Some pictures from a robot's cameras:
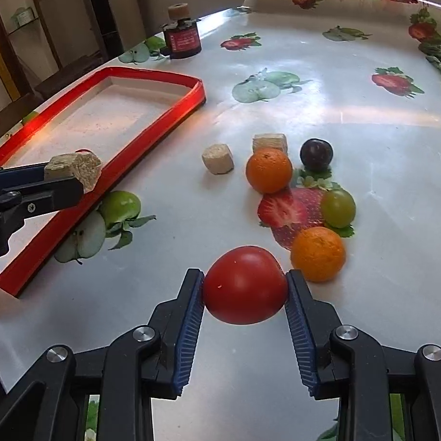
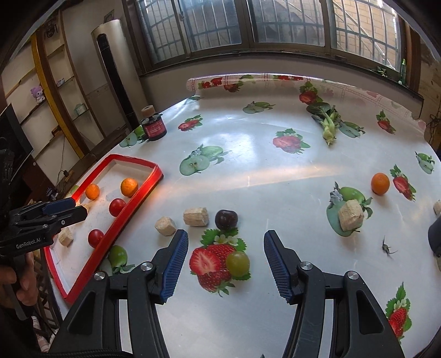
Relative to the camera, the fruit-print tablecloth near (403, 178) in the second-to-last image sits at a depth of 23.2 cm.
